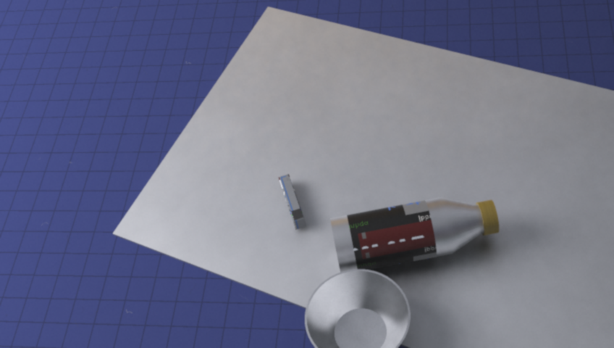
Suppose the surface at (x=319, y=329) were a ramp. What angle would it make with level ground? around 58 degrees
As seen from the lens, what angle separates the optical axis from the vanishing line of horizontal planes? around 53 degrees
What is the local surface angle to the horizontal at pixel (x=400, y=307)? around 59 degrees
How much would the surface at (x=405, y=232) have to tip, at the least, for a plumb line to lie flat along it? around 61 degrees
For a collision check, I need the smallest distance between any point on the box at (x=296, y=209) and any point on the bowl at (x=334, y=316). around 0.080 m
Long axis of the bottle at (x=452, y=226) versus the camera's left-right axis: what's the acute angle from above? around 8 degrees
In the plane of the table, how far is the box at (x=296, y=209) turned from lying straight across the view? around 74 degrees
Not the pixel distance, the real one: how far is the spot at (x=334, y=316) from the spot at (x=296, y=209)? around 0.113 m
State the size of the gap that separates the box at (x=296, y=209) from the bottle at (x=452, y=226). around 0.031 m
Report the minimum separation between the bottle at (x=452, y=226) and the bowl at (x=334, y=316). around 0.006 m
